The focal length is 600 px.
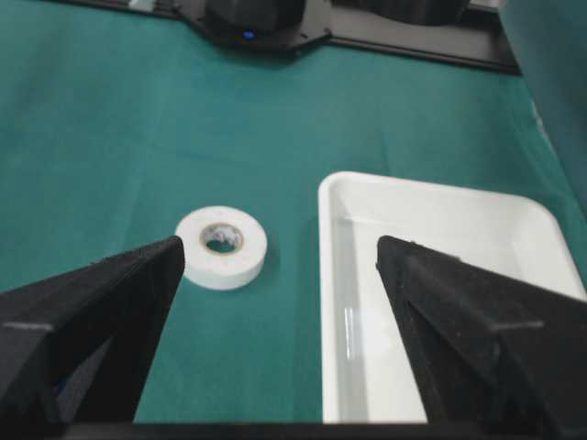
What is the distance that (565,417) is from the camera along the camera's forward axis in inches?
3.07

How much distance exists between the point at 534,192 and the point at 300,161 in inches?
9.82

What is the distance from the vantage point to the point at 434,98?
2.335 feet

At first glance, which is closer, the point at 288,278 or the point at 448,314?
the point at 448,314

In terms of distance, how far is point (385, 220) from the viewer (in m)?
0.546

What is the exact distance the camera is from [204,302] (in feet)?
1.491

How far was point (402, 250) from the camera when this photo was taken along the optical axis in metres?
0.135

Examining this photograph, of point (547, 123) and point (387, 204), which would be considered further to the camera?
point (547, 123)

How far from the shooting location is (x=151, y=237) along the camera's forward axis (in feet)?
1.607

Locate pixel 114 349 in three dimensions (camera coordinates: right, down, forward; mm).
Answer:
(-37, 26, 125)

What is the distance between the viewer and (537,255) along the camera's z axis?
0.530m

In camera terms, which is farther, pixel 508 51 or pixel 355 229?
pixel 508 51

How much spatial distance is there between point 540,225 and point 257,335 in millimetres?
280

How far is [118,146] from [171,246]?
445 mm

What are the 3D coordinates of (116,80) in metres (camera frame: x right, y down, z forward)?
(-0.184, -0.157, 0.627)

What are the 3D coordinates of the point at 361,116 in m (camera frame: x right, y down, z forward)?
(0.078, -0.124, 0.660)

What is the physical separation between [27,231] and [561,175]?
540 millimetres

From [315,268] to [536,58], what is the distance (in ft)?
1.422

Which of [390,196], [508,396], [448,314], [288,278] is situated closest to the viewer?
[508,396]

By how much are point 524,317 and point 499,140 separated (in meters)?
0.630

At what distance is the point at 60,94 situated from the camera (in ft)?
1.950

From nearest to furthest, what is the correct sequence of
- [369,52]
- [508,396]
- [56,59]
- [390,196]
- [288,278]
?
1. [508,396]
2. [288,278]
3. [390,196]
4. [56,59]
5. [369,52]

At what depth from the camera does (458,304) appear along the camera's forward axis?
0.101 metres
